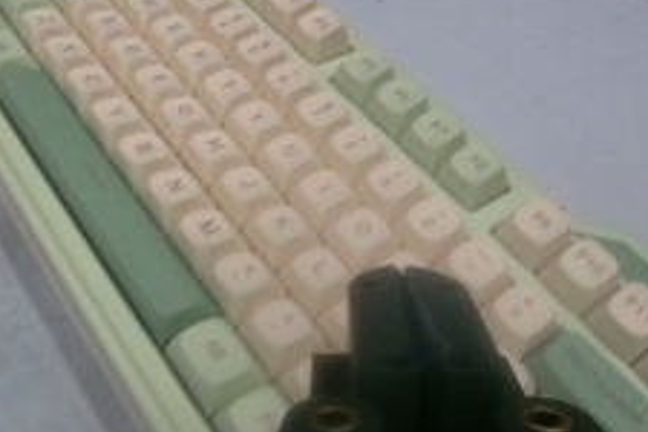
- In the real world, how wide is the green space bar, in mm?
- 17 millimetres
- Could you estimate how far the keyboard is from the camera, in mm?
- 196 millimetres
